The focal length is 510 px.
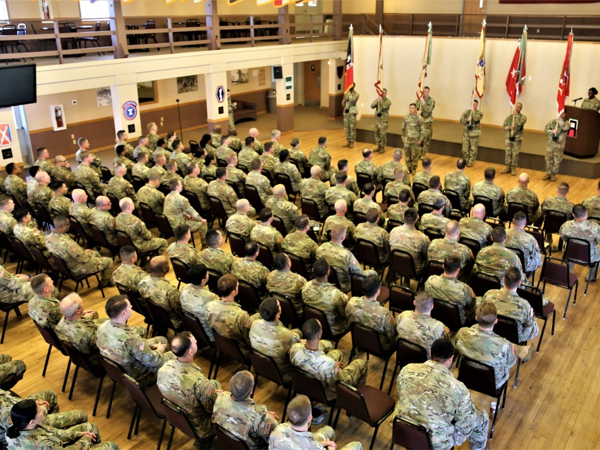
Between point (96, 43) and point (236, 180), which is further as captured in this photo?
point (96, 43)

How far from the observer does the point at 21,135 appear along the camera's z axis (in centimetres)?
1397

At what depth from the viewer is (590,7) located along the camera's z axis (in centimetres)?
1455

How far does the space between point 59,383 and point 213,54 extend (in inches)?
414

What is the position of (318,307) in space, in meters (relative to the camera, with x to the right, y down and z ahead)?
(0.19, 0.86, 5.29)

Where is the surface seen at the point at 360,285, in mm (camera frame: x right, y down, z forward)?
(693, 693, 5862)

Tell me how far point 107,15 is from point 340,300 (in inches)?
574

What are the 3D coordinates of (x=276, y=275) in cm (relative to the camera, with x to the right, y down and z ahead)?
(-26, 55, 560)

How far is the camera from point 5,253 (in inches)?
343

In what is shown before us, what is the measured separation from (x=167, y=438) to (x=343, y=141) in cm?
1223

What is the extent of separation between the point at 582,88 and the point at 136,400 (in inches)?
540

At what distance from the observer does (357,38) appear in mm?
17298

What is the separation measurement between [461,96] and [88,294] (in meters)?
12.9

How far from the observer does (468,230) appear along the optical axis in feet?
22.0

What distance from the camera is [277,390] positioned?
17.8 feet

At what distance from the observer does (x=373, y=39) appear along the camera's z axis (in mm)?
16982

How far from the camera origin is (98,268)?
7122mm

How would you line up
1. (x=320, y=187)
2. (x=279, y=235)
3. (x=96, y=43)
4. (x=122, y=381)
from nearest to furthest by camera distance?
(x=122, y=381) → (x=279, y=235) → (x=320, y=187) → (x=96, y=43)

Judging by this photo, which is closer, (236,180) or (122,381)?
(122,381)

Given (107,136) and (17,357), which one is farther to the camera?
(107,136)

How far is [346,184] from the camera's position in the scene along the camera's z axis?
879cm

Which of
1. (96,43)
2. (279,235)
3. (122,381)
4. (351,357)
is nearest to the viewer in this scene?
(122,381)

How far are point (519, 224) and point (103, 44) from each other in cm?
1181
